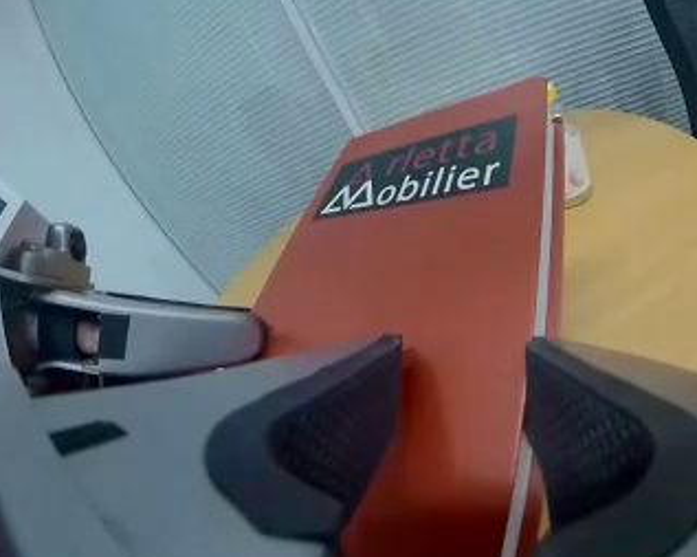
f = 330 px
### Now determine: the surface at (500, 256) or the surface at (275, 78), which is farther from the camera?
surface at (275, 78)

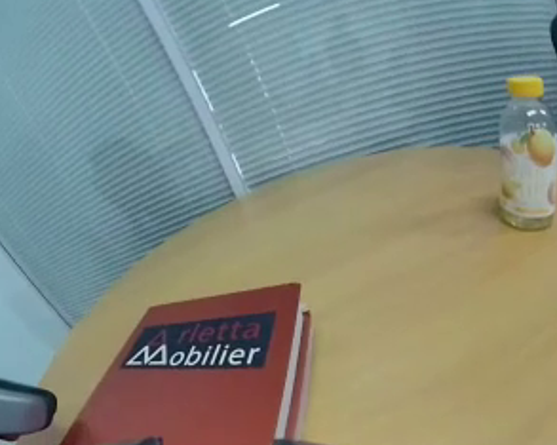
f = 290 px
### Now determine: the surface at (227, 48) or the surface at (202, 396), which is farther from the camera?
surface at (227, 48)

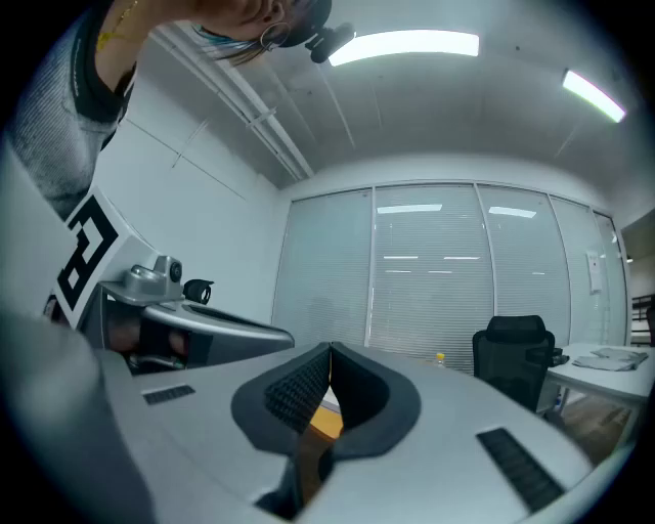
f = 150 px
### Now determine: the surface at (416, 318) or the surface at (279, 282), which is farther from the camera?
surface at (279, 282)

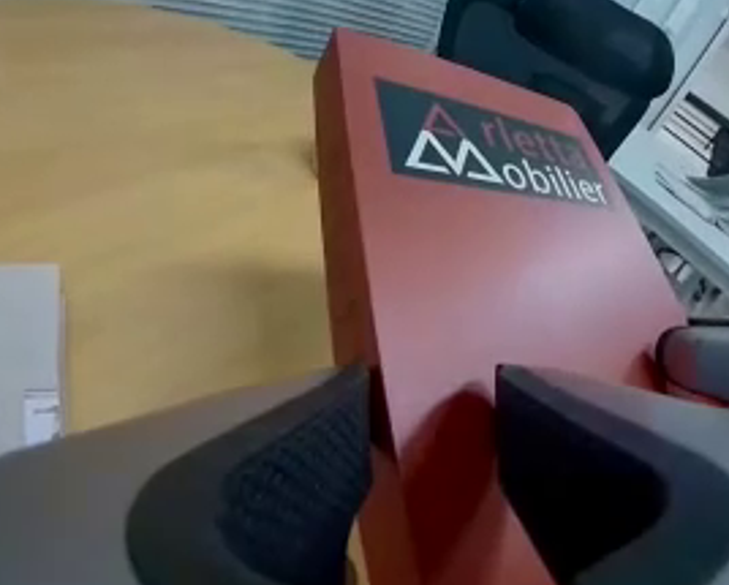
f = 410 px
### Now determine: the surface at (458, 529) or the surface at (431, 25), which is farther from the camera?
surface at (431, 25)

